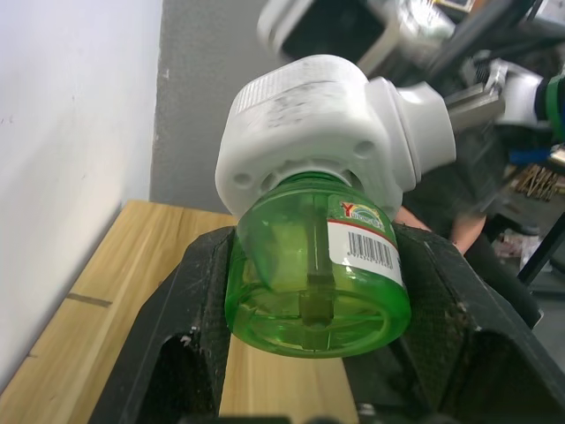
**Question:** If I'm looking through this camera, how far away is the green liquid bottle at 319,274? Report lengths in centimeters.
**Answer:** It's 6.4 cm away.

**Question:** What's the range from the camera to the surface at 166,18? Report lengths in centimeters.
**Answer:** It's roughly 61.5 cm from the lens.

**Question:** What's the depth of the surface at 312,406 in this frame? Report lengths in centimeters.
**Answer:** It's roughly 30.3 cm from the lens.

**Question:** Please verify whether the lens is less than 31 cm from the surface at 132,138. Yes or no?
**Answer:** No

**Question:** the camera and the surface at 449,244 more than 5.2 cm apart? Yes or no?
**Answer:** Yes

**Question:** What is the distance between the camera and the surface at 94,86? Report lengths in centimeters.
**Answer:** 37.1 cm from the camera.

